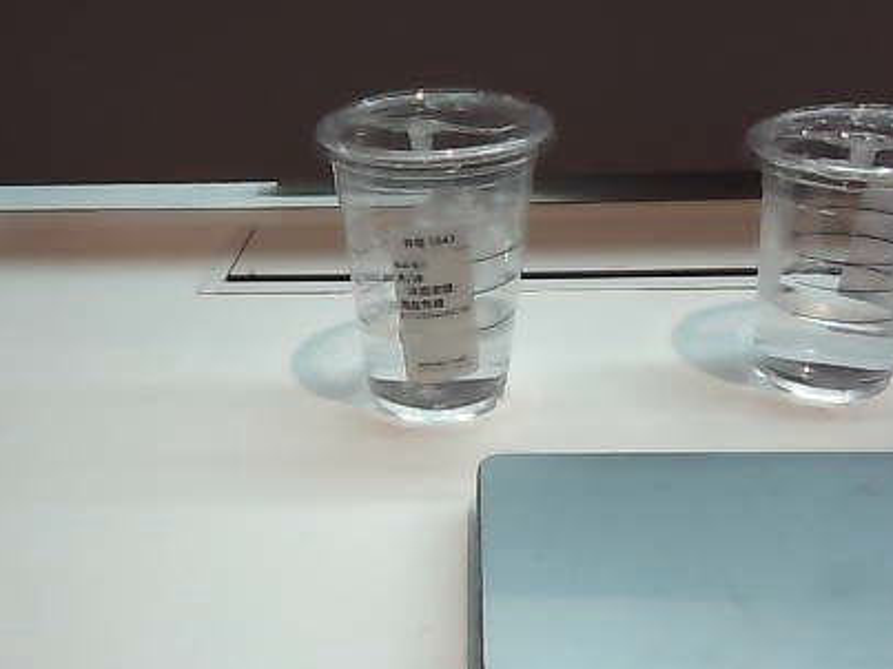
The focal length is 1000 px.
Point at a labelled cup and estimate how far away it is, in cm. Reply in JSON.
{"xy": [433, 167], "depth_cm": 37.7}
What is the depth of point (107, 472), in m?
0.431
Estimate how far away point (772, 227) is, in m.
0.428
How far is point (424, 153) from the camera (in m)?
0.377
